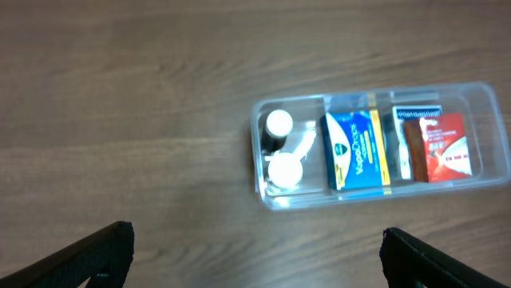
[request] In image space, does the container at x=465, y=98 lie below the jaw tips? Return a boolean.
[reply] False.
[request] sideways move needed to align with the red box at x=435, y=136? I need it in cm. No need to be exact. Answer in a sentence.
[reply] My estimate is 24 centimetres right.
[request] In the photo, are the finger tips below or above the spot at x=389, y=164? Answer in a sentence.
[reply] In the photo, the finger tips are below the spot at x=389, y=164.
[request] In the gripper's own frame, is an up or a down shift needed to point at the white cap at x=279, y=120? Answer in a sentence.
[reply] Move down.
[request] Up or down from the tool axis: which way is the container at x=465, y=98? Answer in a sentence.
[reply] It's down.
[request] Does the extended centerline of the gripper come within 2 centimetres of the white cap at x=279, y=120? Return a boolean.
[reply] false
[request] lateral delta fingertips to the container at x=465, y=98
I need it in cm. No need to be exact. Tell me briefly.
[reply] Roughly 29 centimetres right.
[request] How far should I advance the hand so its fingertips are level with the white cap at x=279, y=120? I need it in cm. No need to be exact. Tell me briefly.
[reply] Still 20 centimetres.
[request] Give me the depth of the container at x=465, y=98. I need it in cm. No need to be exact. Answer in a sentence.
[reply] I'd estimate 35 centimetres.
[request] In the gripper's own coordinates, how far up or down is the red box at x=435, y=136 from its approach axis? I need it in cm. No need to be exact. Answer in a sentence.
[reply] Move 7 centimetres down.
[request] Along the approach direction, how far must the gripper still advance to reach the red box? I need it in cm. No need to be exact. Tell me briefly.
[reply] Roughly 24 centimetres ahead of the tips.
